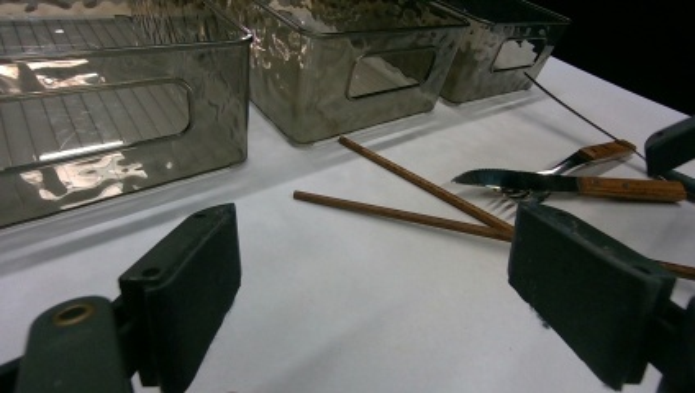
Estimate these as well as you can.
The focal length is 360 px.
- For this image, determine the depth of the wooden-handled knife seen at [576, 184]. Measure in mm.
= 256
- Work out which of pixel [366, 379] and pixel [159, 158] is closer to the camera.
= pixel [366, 379]
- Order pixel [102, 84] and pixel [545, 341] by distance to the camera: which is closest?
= pixel [102, 84]
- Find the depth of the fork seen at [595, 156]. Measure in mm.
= 276
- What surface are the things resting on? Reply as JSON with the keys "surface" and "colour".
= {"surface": "flat tabletop", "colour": "white"}
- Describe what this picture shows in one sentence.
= Between the dark jaws of a gripper, a pair of brown chopsticks lies near a wooden-handled knife and fork, with three see-through grey bins behind them.
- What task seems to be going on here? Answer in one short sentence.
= A gripper seems to be about to pick up utensils, perhaps to sort them into the bins.
